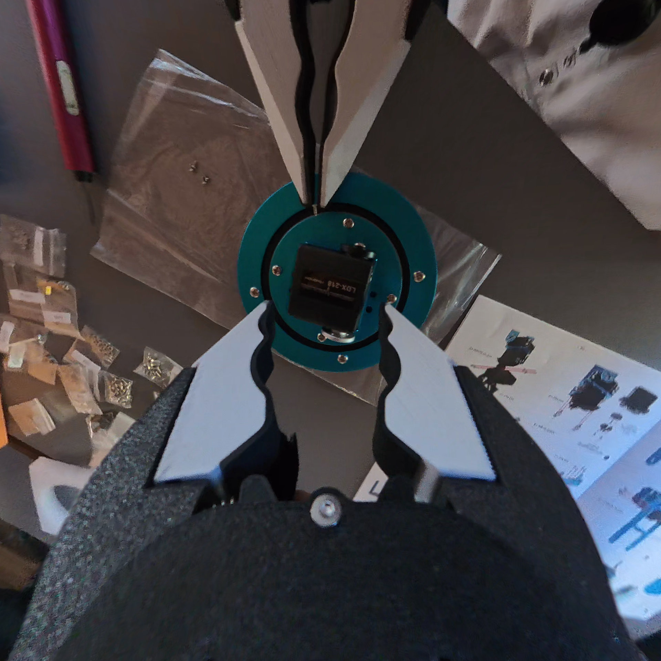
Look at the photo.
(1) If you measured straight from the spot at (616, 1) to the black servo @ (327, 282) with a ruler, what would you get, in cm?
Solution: 21.9 centimeters
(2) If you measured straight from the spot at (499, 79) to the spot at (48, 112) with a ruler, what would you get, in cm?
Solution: 33.6 centimeters
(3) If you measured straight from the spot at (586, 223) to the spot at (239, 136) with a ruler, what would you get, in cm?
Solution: 27.4 centimeters
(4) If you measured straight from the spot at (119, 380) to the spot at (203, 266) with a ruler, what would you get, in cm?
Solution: 16.5 centimeters
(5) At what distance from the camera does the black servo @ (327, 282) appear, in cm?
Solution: 14.7 centimeters
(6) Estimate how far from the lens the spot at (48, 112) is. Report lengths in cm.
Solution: 21.7 centimeters
